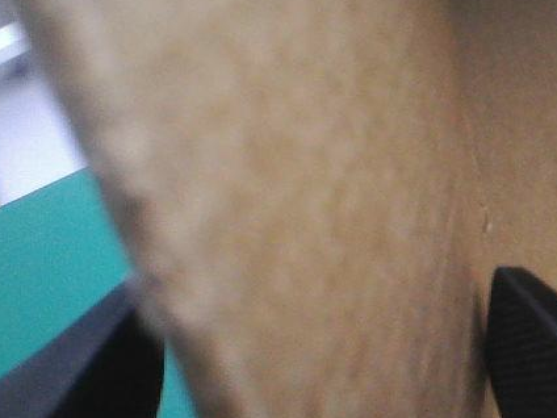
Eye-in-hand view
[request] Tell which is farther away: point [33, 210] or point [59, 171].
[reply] point [59, 171]
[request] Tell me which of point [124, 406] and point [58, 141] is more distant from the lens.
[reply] point [58, 141]
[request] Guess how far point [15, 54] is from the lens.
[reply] approx. 2.24 meters
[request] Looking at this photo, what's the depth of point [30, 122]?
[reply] approx. 2.08 meters
